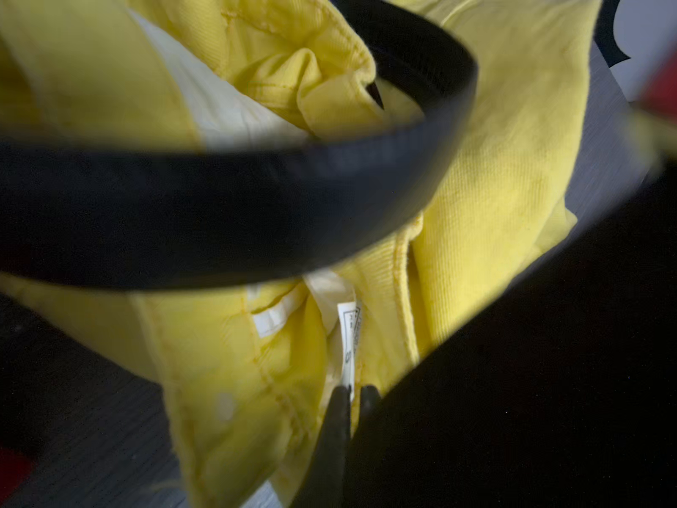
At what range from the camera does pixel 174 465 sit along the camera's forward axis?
0.131 meters

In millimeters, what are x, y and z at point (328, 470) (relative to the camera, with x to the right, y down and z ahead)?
(-2, 45, 65)

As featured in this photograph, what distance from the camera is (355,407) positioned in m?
0.089

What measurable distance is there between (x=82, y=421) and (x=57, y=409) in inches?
0.40

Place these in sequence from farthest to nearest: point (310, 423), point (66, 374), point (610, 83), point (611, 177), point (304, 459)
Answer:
1. point (610, 83)
2. point (611, 177)
3. point (66, 374)
4. point (310, 423)
5. point (304, 459)

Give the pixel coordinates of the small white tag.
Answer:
(351, 334)

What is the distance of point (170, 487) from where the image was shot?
0.425 ft

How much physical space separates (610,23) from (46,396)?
2.451 feet

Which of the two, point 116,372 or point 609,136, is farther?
point 609,136

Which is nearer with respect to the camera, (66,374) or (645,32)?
(66,374)

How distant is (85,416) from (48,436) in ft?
0.037

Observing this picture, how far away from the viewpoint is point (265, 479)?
0.092m

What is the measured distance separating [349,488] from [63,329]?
0.132 meters

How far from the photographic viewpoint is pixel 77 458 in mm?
120

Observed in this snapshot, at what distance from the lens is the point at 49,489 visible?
0.379 ft

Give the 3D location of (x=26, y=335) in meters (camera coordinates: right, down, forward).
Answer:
(-0.124, 0.030, 0.119)

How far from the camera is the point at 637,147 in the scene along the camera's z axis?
0.391 meters

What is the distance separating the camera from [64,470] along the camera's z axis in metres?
0.118
